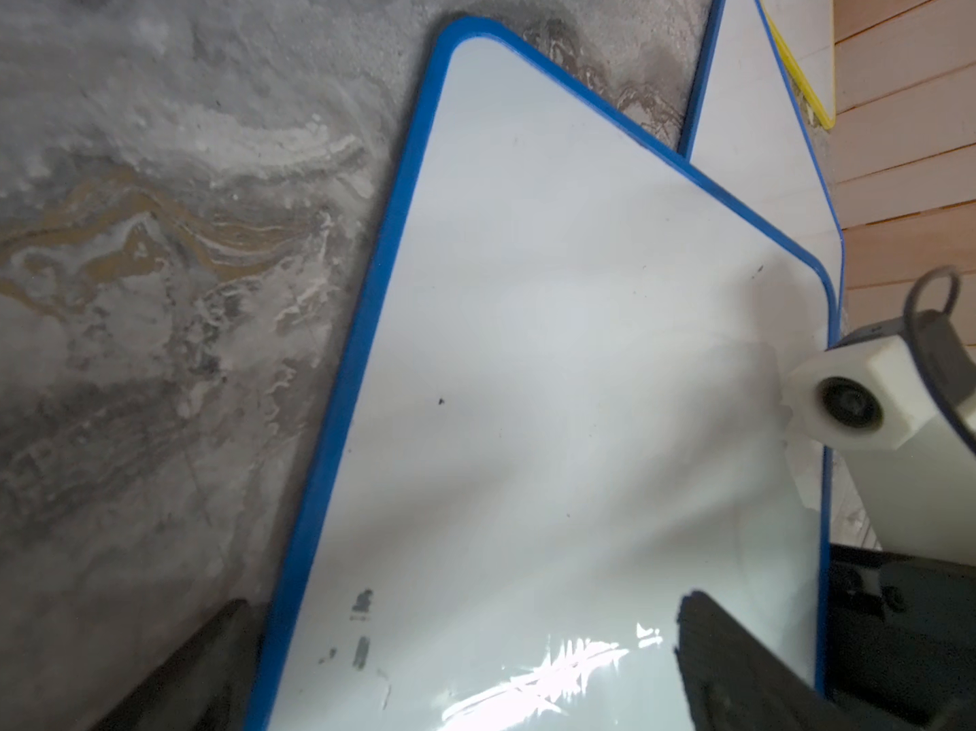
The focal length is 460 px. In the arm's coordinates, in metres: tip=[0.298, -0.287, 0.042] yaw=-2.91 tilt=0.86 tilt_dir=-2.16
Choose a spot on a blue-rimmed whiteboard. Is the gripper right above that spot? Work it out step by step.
Blue-rimmed whiteboard: pixel (563, 469)
Going straight down, the gripper lands at: (397, 574)
Error right in the picture ≈ 0.058 m
Error up in the picture ≈ 0.019 m
Picture right, in the arm's axes = (cos(yaw), sin(yaw)) = (cos(-2.91), sin(-2.91)) = (-0.973, -0.230)
Picture up, in the arm's axes = (-sin(yaw), cos(yaw)) = (0.230, -0.973)
Move = error right × picture right + error up × picture up = 0.058 × (-0.973, -0.230) + 0.019 × (0.230, -0.973) = (-0.052, -0.032) m
Goal = tip + move = (0.298, -0.287) + (-0.052, -0.032) = (0.246, -0.319) m
Length of the move = √((-0.052)² + (-0.032)²) = 0.061 m
Lined up (within 0.02 m)? 0.061 ≥ 0.02, so no
